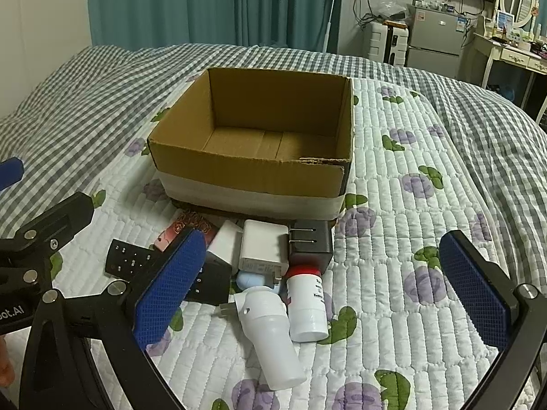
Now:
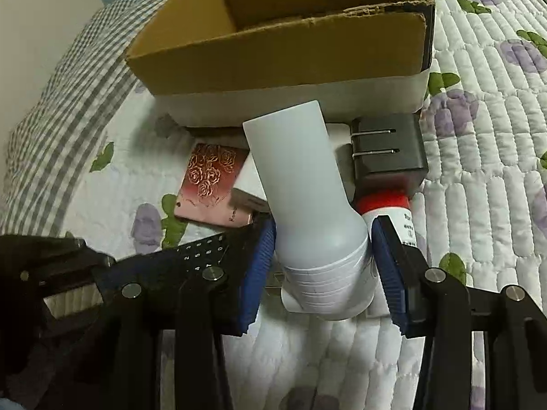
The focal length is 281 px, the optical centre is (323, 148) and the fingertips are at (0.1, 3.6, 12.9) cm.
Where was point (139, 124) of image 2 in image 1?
[130, 182]
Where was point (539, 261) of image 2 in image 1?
[407, 314]
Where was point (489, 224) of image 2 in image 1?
[374, 291]
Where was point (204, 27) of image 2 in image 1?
[195, 125]
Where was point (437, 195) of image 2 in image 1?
[341, 271]
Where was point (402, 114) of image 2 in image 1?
[321, 221]
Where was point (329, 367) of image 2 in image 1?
[266, 368]
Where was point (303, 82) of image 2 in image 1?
[264, 192]
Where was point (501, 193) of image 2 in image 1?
[383, 273]
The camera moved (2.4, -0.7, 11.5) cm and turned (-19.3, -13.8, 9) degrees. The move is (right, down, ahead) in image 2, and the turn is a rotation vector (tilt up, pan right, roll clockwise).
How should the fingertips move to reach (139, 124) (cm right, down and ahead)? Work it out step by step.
In image 1: (130, 182)
Lens distortion: too large to triangulate
Depth ≈ 27.0 cm
Right of the camera ≈ -21.1 cm
Down from the camera ≈ -2.7 cm
From the fingertips = (right, down, depth) − fingertips = (-21.1, -2.7, 27.0) − (0.1, 3.6, 12.9) = (-21.2, -6.3, 14.1) cm
Is that point where the fingertips would close? no
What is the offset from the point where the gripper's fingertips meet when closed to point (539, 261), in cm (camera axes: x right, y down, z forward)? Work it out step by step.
In image 1: (407, 314)
Lens distortion: noticeable, but triangulation still works here
With the camera's turn undone = (407, 314) rotated by (19.3, 13.8, -9) degrees = (490, 196)
Shift in y = 196 − 261 = -65 px
Pixels from centre = 196 − 148 = 48 px
Depth = (focal length × move down − pixels from centre × move ahead) / shift = (281 × (-0.7) − 48 × 11.5) / (-65) = (-196.7 − 552) / (-65) = -748.7 / (-65) = 11.5 cm
Right of the camera ≈ 12.3 cm
Down from the camera ≈ 6.5 cm
From the fingertips = (right, down, depth) − fingertips = (12.3, 6.5, 11.5) − (0.1, 3.6, 12.9) = (12.2, 2.9, -1.4) cm
Is that point where the fingertips would close? no
